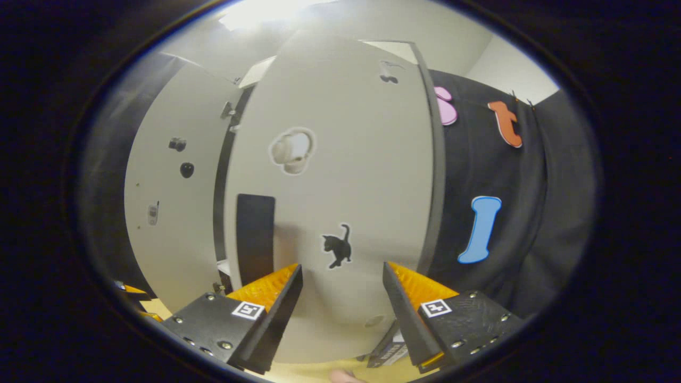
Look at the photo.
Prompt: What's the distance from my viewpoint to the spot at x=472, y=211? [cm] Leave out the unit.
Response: 48.0

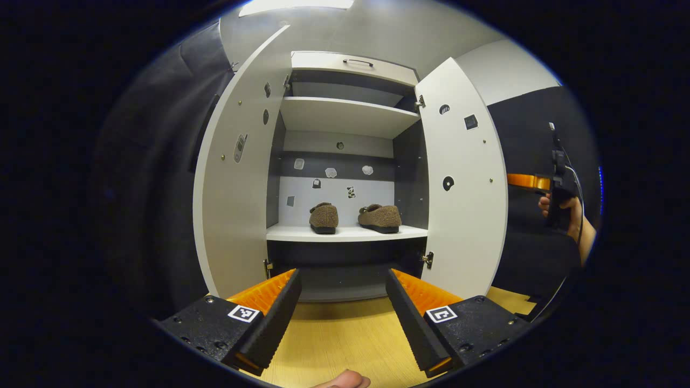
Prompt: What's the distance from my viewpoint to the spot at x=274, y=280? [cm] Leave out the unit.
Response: 11.4

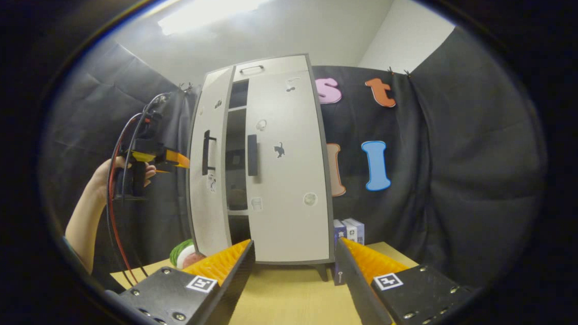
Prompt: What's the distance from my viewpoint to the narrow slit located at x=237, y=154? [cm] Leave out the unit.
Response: 85.3

